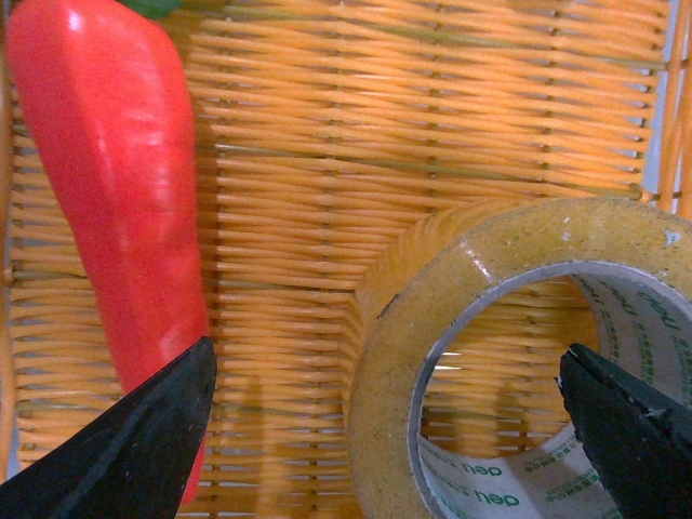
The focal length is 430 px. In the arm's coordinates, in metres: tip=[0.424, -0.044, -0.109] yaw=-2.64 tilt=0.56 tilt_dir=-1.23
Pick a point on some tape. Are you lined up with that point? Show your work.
Tape: at (487, 249)
Where the gripper would land: (383, 356)
Gap right in the picture ≈ 0.021 m
Gap up in the picture ≈ 0.025 m
Picture right, in the arm's axes = (cos(yaw), sin(yaw)) = (cos(-2.64), sin(-2.64)) = (-0.877, -0.481)
Picture up, in the arm's axes = (-sin(yaw), cos(yaw)) = (0.481, -0.877)
Move = gap right × picture right + gap up × picture up = 0.021 × (-0.877, -0.481) + 0.025 × (0.481, -0.877) = (-0.006, -0.032) m
Target = tip + move = (0.424, -0.044) + (-0.006, -0.032) = (0.418, -0.076) m
Length of the move = √((-0.006)² + (-0.032)²) = 0.033 m
Lined up (within 0.02 m)? 0.033 ≥ 0.02, so no
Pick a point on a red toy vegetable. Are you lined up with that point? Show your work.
Red toy vegetable: at (114, 195)
Where the gripper would land: (383, 356)
Gap right in the picture ≈ -0.066 m
Gap up in the picture ≈ 0.037 m
Picture right, in the arm's axes = (cos(yaw), sin(yaw)) = (cos(-2.64), sin(-2.64)) = (-0.877, -0.481)
Picture up, in the arm's axes = (-sin(yaw), cos(yaw)) = (0.481, -0.877)
Move = gap right × picture right + gap up × picture up = -0.066 × (-0.877, -0.481) + 0.037 × (0.481, -0.877) = (0.076, -0.001) m
Target = tip + move = (0.424, -0.044) + (0.076, -0.001) = (0.500, -0.045) m
Length of the move = √(0.076² + (-0.001)²) = 0.076 m
Lined up (within 0.02 m)? 0.076 ≥ 0.02, so no
